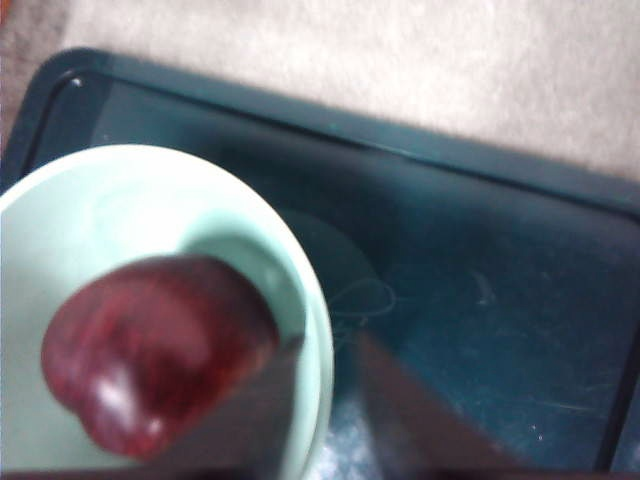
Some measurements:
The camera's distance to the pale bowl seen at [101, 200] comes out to 0.141 m.
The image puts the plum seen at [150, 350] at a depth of 0.113 m.
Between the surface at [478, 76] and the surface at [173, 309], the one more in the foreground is the surface at [173, 309].
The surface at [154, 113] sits 0.187 m from the camera.
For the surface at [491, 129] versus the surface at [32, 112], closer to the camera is the surface at [491, 129].
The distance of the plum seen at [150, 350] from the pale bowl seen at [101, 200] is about 0.056 m.
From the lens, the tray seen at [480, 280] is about 0.153 m away.
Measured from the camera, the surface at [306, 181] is 0.170 m away.
